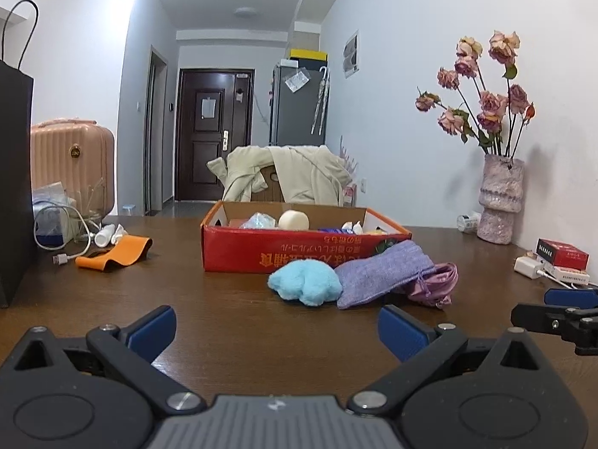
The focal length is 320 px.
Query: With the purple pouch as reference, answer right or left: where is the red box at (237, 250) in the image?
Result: Left
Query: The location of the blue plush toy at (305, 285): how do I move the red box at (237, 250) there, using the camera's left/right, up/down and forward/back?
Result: 0.094 m to the right, 0.037 m down, 0.077 m back
